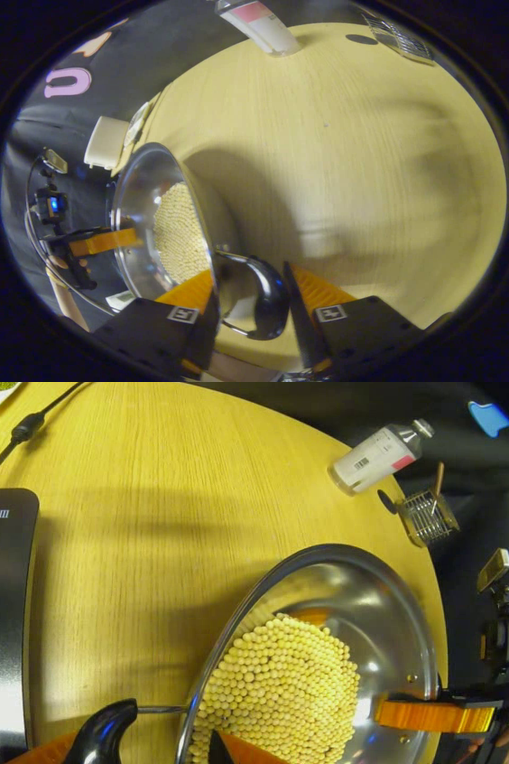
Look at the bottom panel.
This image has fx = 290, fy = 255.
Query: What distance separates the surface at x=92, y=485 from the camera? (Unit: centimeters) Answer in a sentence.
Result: The range from the camera to the surface at x=92, y=485 is 18.8 cm.
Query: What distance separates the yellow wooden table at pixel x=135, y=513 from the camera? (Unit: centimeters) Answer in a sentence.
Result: The range from the camera to the yellow wooden table at pixel x=135, y=513 is 19.8 cm.
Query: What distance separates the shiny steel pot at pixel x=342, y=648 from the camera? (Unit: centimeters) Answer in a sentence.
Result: The range from the camera to the shiny steel pot at pixel x=342, y=648 is 24.2 cm.
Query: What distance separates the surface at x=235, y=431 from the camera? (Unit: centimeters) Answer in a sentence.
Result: The range from the camera to the surface at x=235, y=431 is 31.2 cm.
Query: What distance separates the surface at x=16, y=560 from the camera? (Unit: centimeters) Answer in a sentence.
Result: The range from the camera to the surface at x=16, y=560 is 10.2 cm.
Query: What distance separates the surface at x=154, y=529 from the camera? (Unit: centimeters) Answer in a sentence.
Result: The range from the camera to the surface at x=154, y=529 is 20.2 cm.
